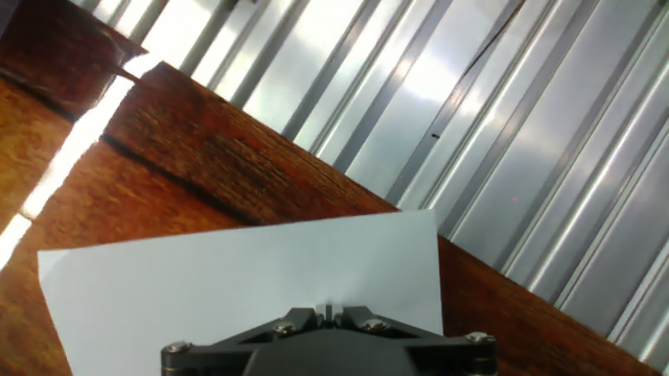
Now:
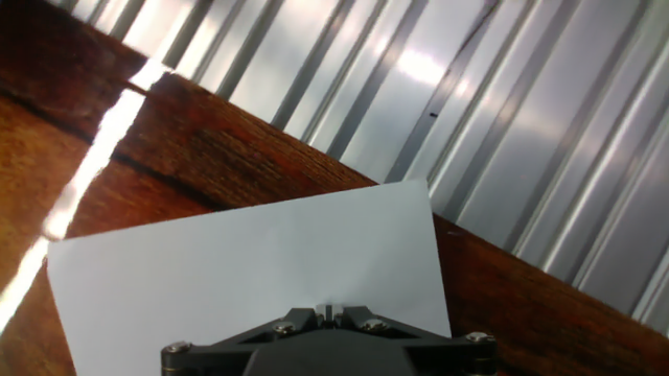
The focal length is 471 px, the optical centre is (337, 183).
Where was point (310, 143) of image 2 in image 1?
[318, 155]
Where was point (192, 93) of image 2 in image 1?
[207, 100]
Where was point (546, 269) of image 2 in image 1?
[531, 289]
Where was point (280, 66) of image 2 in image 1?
[294, 77]
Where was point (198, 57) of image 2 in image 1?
[214, 66]
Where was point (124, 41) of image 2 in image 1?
[143, 44]
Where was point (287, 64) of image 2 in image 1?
[301, 77]
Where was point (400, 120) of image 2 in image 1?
[405, 138]
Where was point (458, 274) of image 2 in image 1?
[450, 287]
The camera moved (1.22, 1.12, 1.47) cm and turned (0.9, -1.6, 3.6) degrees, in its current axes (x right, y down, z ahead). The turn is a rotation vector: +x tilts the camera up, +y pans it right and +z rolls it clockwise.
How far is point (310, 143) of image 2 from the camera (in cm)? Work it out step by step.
In image 1: (318, 155)
Lens distortion: small
Without the rotation = (318, 155) rotated by (-0.9, 1.6, -3.6) degrees = (330, 163)
Shift in x = 330 - 310 = 20 px
Pixels from centre = 330 - 337 = -7 px
Depth = (focal length * move right - pixels from centre * move ahead) / shift = (471 * 1.22 - (-7) * 1.47) / 20 = (574.62 - (-10.29)) / 20 = 584.91 / 20 = 29.2 cm
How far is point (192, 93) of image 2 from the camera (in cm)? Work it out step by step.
In image 1: (207, 100)
Lens distortion: small
Without the rotation = (207, 100) rotated by (-0.9, 1.6, -3.6) degrees = (217, 116)
Shift in x = 217 - 192 = 25 px
Pixels from centre = 217 - 337 = -120 px
Depth = (focal length * move right - pixels from centre * move ahead) / shift = (471 * 1.22 - (-120) * 1.47) / 25 = (574.62 - (-176.4)) / 25 = 751.02 / 25 = 30.0 cm
